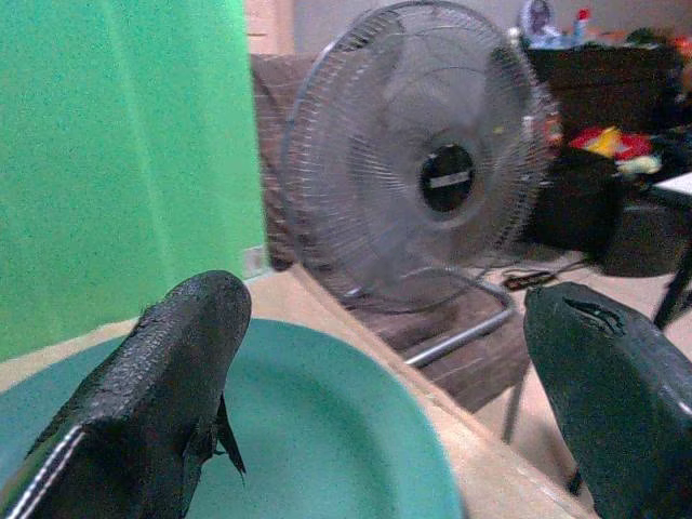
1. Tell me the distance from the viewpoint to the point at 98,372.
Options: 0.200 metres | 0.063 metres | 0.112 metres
0.063 metres
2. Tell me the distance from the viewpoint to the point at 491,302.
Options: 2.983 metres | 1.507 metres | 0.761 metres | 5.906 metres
0.761 metres
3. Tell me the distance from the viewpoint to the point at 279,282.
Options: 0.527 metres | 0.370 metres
0.370 metres
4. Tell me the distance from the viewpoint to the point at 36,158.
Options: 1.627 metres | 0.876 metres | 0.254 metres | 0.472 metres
0.254 metres
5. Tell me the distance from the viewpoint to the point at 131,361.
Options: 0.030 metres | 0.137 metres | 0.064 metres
0.064 metres
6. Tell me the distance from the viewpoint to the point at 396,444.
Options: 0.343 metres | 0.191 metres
0.191 metres
